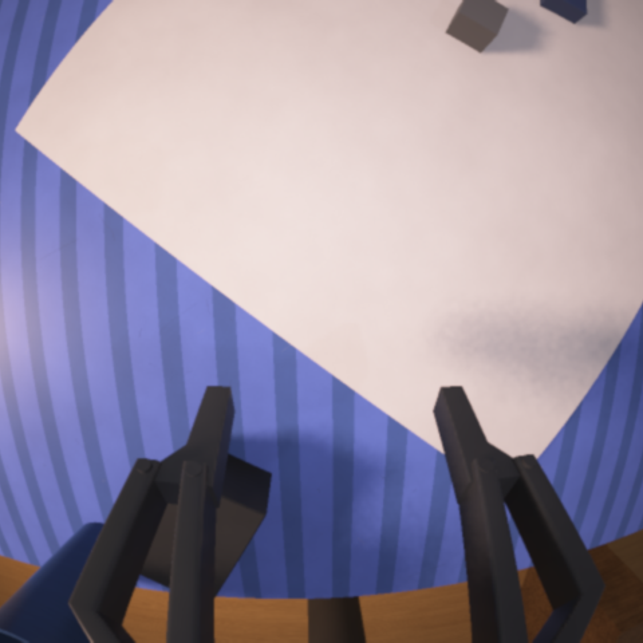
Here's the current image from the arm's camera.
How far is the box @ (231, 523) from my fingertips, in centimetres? 9 centimetres
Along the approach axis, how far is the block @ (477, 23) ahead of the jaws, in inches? 5 inches
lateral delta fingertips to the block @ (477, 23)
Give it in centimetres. Right 8 centimetres
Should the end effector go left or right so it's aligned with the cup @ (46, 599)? Left
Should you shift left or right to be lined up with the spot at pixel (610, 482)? Right
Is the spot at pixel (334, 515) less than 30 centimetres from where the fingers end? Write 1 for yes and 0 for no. 1
